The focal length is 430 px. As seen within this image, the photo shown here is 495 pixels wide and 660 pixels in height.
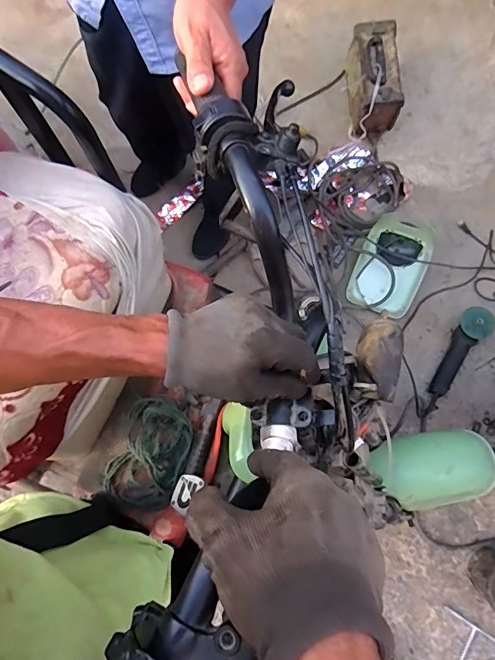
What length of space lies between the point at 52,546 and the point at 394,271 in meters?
1.276

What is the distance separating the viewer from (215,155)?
396 mm

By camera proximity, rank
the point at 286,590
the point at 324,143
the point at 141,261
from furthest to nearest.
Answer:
the point at 324,143, the point at 141,261, the point at 286,590

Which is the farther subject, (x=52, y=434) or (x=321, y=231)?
(x=321, y=231)

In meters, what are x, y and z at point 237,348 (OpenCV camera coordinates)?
(-0.008, 0.014, 0.341)

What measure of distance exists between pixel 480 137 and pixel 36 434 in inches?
67.03

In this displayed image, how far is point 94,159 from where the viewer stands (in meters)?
0.758

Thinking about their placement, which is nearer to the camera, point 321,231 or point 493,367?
point 493,367

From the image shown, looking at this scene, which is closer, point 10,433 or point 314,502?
point 314,502

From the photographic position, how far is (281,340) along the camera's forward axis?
34.4cm

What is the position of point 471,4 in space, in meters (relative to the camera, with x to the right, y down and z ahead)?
(0.832, -1.206, 1.612)

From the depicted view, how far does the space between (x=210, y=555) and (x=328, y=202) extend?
1.465 metres

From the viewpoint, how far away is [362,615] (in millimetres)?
202

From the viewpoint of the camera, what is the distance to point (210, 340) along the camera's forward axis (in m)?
0.345

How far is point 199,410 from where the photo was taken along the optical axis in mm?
1007

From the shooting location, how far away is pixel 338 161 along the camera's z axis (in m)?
1.540

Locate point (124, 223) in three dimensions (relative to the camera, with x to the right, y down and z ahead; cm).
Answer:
(-22.0, -19.0, 77.3)

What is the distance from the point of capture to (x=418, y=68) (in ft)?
5.196

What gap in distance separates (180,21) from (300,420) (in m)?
0.400

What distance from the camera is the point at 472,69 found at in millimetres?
1600

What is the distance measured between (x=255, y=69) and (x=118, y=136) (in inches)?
34.67

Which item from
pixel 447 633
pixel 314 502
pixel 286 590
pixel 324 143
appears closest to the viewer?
pixel 286 590
